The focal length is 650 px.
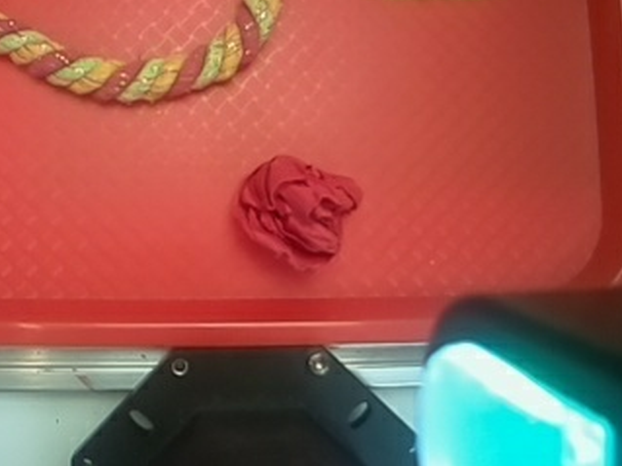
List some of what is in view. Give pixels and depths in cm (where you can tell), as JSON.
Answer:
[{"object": "multicolour braided rope", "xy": [112, 78]}, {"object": "crumpled red cloth", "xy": [295, 211], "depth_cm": 25.6}]

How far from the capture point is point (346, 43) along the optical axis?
28.9cm

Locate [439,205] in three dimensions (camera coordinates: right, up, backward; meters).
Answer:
(0.057, 0.012, -0.300)

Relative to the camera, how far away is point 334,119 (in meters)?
0.29

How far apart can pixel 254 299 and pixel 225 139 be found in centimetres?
7.1

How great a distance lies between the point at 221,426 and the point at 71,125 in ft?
0.46

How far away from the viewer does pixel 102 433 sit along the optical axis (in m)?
0.27

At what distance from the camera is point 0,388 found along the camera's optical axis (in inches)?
10.83

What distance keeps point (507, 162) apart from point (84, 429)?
0.742 ft

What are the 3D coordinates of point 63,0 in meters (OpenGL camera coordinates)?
(-0.108, 0.103, -0.265)

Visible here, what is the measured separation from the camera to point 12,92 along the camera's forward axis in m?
0.26

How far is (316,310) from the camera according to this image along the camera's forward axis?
11.25 inches

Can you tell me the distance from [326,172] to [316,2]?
0.267ft

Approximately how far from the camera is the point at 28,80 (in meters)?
0.26

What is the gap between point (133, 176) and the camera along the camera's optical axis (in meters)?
0.27
